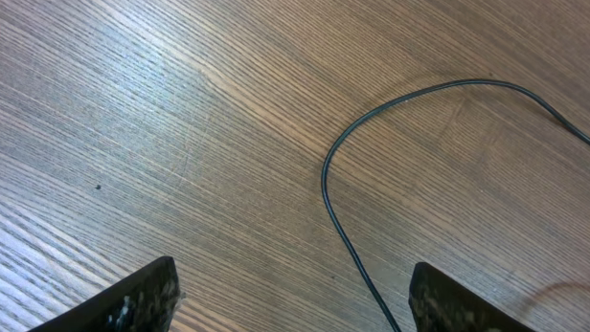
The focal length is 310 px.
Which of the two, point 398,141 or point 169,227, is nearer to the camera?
point 169,227

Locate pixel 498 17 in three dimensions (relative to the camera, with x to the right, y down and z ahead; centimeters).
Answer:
(15.5, -11.3, 23.3)

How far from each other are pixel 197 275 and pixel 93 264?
62 mm

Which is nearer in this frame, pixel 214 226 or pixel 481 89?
pixel 214 226

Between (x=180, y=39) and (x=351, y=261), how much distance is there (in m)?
0.185

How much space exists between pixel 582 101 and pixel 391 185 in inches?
6.95

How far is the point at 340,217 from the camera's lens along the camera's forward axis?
0.695 feet

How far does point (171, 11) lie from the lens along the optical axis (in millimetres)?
198

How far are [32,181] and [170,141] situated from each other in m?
0.083

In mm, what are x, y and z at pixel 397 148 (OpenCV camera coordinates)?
(73, -12, 219)

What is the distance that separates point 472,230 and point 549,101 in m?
0.119

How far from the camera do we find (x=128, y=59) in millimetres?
194

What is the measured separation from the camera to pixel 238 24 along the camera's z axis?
0.670ft

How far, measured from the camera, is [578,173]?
241 millimetres

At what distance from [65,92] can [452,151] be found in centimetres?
25.9

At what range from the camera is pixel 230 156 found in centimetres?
20.2

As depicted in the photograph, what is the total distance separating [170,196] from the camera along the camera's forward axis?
0.196m

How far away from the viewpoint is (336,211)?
0.211m

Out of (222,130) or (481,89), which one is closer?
(222,130)

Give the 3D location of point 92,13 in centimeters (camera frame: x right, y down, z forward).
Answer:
(-12.5, -9.4, 19.1)

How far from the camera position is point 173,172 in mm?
196
